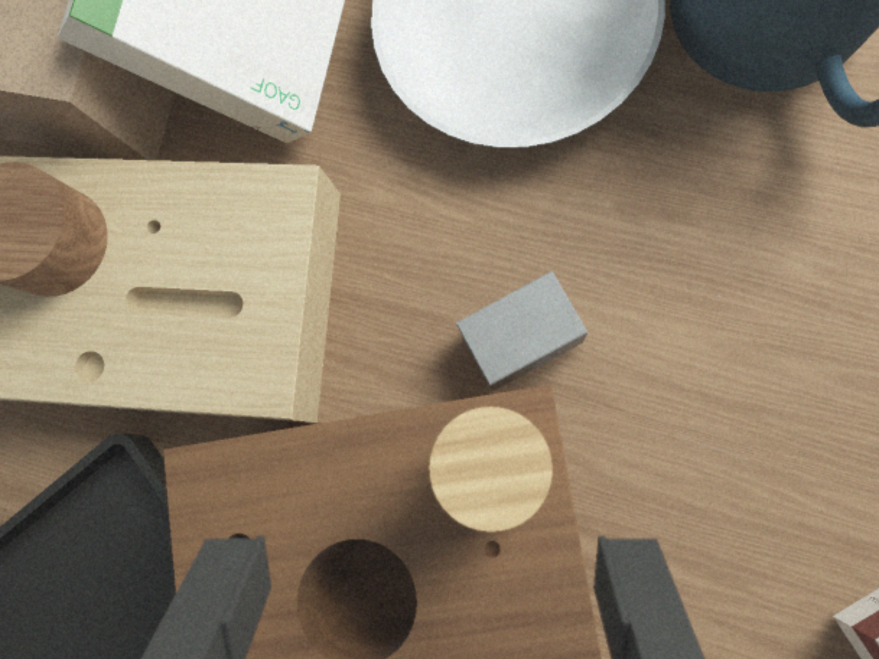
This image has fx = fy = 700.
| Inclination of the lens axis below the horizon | 78 deg |
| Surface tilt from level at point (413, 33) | 35 deg |
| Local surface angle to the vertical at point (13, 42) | 90 deg |
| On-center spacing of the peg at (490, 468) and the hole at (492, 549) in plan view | 0.028 metres |
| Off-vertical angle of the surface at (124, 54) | 0 deg |
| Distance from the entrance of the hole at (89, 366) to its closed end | 0.007 metres |
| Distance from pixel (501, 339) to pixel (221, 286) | 0.121 metres |
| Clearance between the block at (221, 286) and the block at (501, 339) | 0.064 metres |
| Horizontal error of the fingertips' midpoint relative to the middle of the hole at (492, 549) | 0.012 metres |
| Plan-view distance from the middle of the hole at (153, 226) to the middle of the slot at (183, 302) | 0.037 metres |
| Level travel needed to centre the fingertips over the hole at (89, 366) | 0.177 metres |
